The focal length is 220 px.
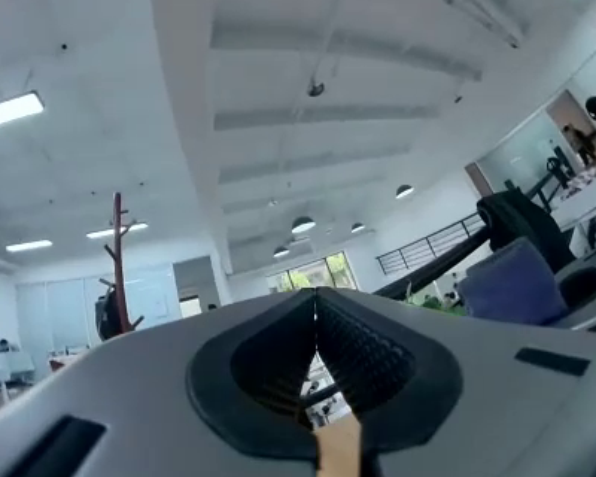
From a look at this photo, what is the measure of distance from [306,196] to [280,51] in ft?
13.469

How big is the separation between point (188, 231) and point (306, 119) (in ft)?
11.977

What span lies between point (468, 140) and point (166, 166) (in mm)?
7829

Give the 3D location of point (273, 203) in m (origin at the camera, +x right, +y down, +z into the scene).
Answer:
(-0.632, -0.874, 5.668)

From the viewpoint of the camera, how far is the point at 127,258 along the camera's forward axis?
177.45 inches

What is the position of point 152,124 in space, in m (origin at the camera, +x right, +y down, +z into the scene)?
(-2.065, -1.469, 2.580)

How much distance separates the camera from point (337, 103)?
3354 mm

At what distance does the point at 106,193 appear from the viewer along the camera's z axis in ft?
11.624

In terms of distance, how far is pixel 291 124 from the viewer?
3.421 meters

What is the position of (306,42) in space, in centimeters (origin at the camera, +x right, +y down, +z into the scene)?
(6.1, -230.4, 202.7)

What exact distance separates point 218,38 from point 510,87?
762.1cm

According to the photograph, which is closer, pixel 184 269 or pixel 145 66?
pixel 145 66

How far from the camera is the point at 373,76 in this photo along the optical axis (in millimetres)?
2892

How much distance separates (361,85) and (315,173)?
2.382 metres

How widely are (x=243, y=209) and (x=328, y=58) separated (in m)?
4.051

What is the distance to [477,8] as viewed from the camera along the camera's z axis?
58.58 inches

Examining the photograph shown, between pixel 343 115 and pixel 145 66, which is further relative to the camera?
pixel 343 115

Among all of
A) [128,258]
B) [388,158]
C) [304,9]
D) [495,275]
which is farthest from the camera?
[388,158]

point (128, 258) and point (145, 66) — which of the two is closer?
point (145, 66)

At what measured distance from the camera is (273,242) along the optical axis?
7.079m

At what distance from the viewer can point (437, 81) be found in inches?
130.17

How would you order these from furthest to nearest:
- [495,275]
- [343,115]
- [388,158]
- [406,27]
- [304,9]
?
[388,158] > [343,115] > [406,27] > [304,9] > [495,275]

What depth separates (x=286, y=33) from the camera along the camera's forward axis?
74.16 inches
